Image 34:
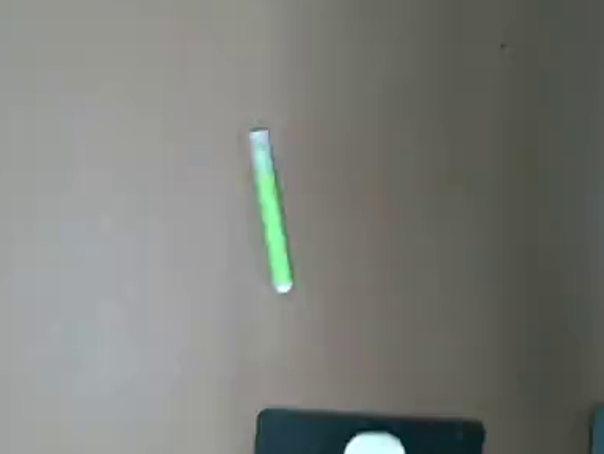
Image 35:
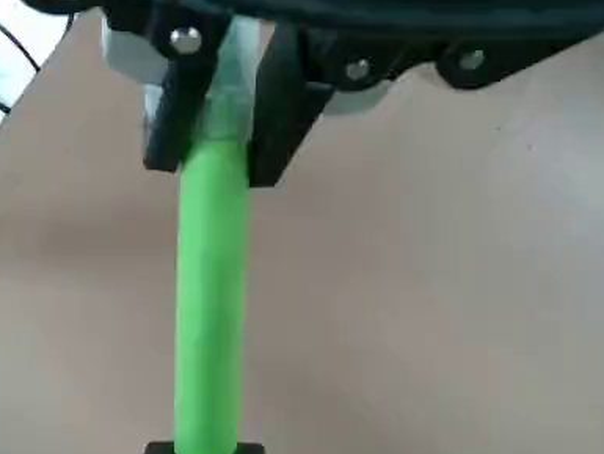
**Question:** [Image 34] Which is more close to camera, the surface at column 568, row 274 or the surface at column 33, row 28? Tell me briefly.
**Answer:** The surface at column 33, row 28, it seems.

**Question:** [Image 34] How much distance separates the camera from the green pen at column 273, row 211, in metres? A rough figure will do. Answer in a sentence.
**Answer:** It's roughly 0.50 meters from the lens.

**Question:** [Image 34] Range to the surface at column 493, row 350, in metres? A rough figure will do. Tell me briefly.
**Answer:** Depth: 0.54 meters.

